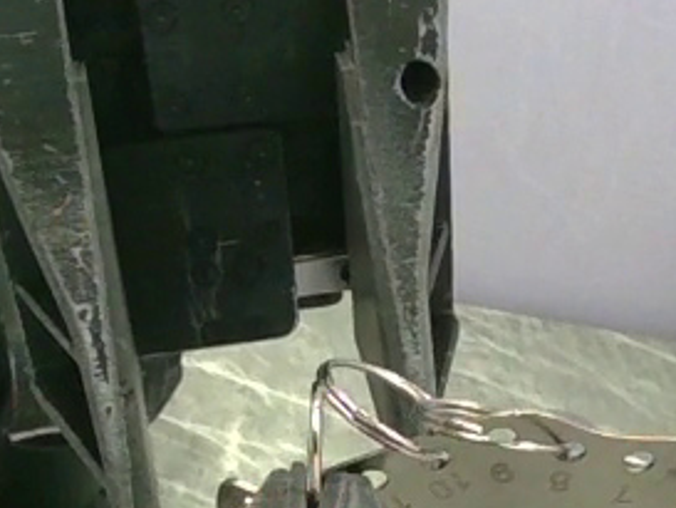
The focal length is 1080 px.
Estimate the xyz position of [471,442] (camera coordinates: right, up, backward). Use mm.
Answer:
(18, -26, -145)

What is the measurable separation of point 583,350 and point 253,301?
58.1cm

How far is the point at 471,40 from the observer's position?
719mm

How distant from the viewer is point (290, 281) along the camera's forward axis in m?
0.24

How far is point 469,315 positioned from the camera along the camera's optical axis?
30.78 inches

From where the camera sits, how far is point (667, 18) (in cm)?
71.9

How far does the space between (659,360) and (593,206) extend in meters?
0.12

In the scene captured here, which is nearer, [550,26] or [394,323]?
[394,323]

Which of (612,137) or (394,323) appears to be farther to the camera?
(612,137)

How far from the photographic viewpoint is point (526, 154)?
76.1cm

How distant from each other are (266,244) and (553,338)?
1.905ft

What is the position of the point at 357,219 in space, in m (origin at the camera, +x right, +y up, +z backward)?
(0.004, 0.006, -0.203)

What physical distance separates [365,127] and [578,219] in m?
0.62

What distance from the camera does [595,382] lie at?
747mm

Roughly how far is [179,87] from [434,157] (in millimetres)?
54

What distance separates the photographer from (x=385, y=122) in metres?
0.20

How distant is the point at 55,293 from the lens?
189 millimetres

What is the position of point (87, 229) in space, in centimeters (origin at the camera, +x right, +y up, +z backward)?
(-4.3, 0.4, -19.0)

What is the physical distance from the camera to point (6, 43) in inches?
7.64

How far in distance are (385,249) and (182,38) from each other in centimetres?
6.0
